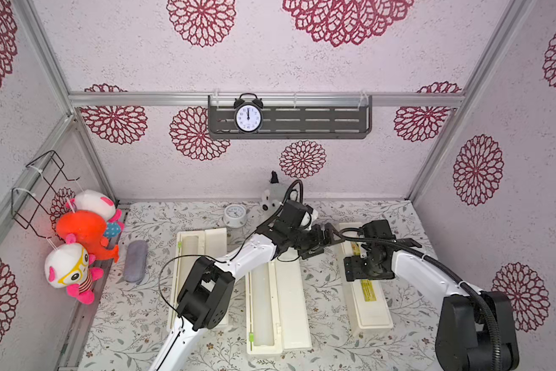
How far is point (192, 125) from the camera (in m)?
1.037
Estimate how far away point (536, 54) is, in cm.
73.1
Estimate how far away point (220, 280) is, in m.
0.620
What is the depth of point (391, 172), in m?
1.194
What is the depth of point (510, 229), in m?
0.822
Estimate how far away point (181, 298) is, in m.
0.659
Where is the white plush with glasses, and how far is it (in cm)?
(67, 266), 81.3 cm
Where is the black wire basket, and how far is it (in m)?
(33, 196), 0.765 m
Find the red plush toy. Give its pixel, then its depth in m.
(86, 227), 0.888 m
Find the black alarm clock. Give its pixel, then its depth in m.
(249, 114), 0.915 m
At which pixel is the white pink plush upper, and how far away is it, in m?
(87, 199), 0.959 m
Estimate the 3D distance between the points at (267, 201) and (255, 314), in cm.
35.0
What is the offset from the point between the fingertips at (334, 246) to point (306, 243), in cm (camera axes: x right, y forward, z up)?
-10.0, -7.1, 1.2
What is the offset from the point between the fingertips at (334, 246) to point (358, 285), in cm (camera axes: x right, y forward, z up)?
4.8, -6.8, -10.5
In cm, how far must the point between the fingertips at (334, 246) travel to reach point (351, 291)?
14.2
